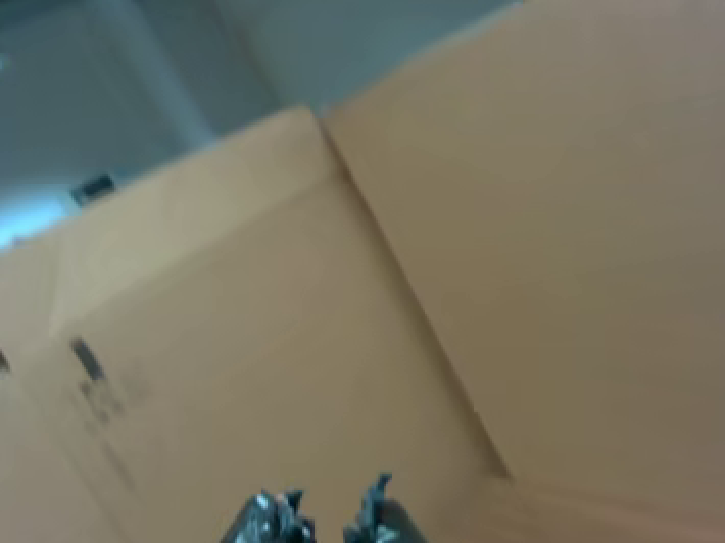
Range to the spot at (458,486) in centimetres? Leave out the unit. 130.0
Can you estimate how far the spot at (668,133) is from the spot at (358,254) in centimetres? Leave out the unit. 66.6
How far is the spot at (299,327) from where the picture was taken in centimetres? Leave out the unit. 118.3
I need the actual distance from the spot at (578,33) to the spot at (311,21), not the on-screen one. Answer in centimetres. Leave out the unit. 362.8
How far is the spot at (299,327) located from the spot at (458,486) in centimetres? Leave out the unit. 45.8
Compute the depth difference, the spot at (311,21) minus the spot at (399,74). Answer in centimetres. Leave out the unit. 310.3
At what distance from the camera does the spot at (668,133) appear in centimetres? Leave out the unit. 72.3
